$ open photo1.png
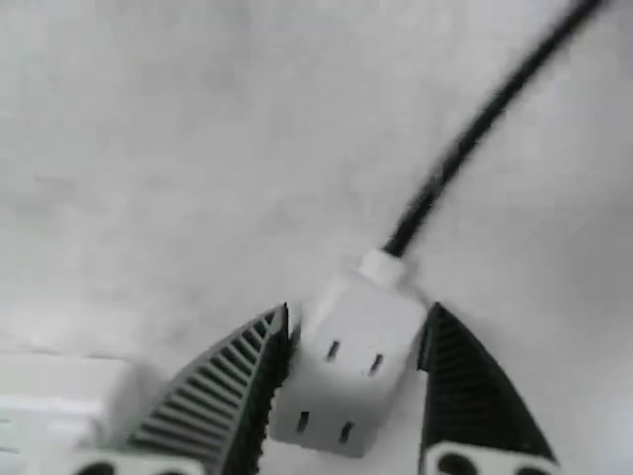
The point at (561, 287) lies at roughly 122 mm from the camera.
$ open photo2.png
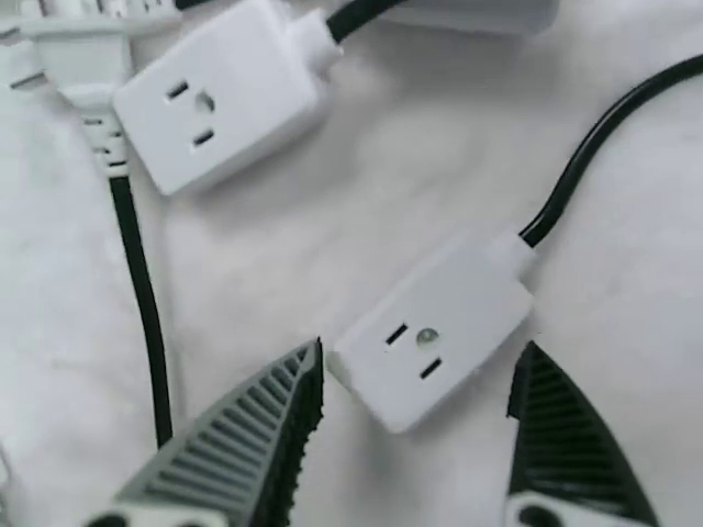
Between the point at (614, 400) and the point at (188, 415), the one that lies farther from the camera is the point at (188, 415).
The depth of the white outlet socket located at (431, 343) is 122 mm.
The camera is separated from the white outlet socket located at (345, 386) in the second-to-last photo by 117 mm.
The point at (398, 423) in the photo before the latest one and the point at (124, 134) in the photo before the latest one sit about 116 mm from each other.
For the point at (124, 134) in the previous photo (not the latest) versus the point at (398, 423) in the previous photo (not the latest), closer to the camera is the point at (124, 134) in the previous photo (not the latest).
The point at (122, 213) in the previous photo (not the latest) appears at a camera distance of 115 mm.
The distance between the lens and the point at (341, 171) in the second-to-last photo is 109 mm.
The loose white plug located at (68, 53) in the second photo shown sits 116 mm from the camera.
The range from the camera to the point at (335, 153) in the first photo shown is 107 mm.
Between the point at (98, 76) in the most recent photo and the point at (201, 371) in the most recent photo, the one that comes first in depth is the point at (98, 76) in the most recent photo.
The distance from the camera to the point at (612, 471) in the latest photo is 85 mm.
